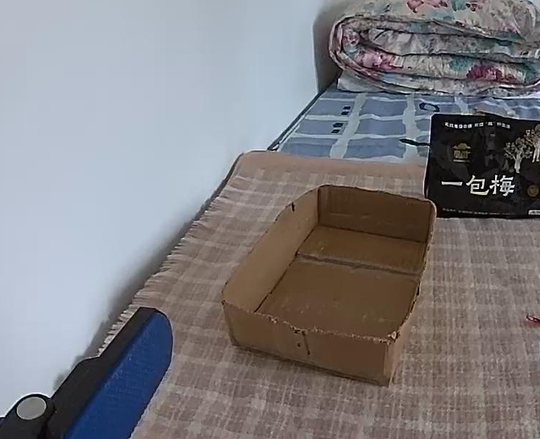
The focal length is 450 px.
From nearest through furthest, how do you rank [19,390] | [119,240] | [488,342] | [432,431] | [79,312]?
[432,431] → [19,390] → [488,342] → [79,312] → [119,240]

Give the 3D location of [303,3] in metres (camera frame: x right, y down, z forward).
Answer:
(0.077, -0.602, 1.144)

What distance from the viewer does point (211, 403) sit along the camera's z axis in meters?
0.382

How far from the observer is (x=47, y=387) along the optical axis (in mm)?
393

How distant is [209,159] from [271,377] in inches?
16.66

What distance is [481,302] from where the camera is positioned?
448 mm

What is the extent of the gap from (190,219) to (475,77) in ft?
3.373

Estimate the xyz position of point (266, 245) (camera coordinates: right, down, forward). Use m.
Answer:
(-0.004, 0.029, 0.500)

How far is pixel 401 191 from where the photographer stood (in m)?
0.701

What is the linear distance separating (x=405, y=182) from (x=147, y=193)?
1.384 feet

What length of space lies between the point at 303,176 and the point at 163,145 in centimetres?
27.9

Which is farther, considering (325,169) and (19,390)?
(325,169)

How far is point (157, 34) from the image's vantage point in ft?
1.761

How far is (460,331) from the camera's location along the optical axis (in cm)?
41.7

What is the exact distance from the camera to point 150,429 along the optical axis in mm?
359

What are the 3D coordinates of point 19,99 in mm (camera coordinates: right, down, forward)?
(-230, -100, 346)

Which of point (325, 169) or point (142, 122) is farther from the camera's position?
point (325, 169)

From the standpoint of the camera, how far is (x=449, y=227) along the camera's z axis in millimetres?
594

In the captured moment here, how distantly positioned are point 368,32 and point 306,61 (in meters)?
0.223

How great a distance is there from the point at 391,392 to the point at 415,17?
45.47 inches

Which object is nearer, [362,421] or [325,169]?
[362,421]

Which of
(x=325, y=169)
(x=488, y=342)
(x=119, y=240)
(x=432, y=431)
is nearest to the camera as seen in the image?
(x=432, y=431)

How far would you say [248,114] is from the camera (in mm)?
873
